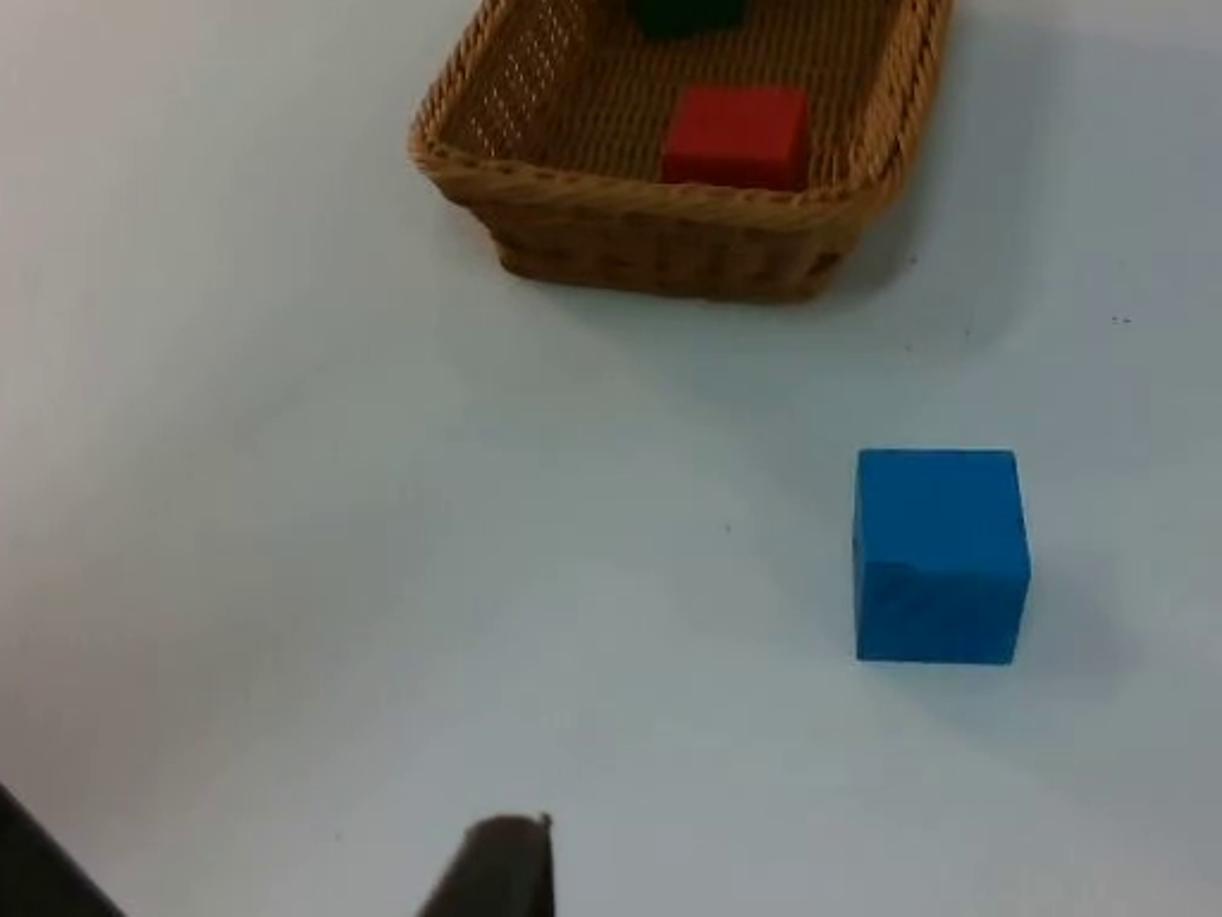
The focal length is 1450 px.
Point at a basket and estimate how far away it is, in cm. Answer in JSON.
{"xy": [545, 115], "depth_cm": 64.9}
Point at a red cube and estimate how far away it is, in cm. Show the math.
Pixel: (736, 134)
Edges: (669, 138), (807, 138)
Size in pixels = 807 - 669 = 138 px
True size: about 5.3 cm
Distance from the camera = focal length * true size / size in pixels = 1450 * 5.3 / 138 = 55.7 cm
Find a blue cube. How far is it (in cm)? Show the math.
Pixel: (941, 550)
Edges: (942, 450), (942, 662)
Size in pixels = 662 - 450 = 212 px
True size: about 6.7 cm
Distance from the camera = focal length * true size / size in pixels = 1450 * 6.7 / 212 = 45.8 cm
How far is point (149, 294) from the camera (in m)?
0.615
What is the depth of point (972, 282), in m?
0.584
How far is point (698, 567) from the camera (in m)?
0.499
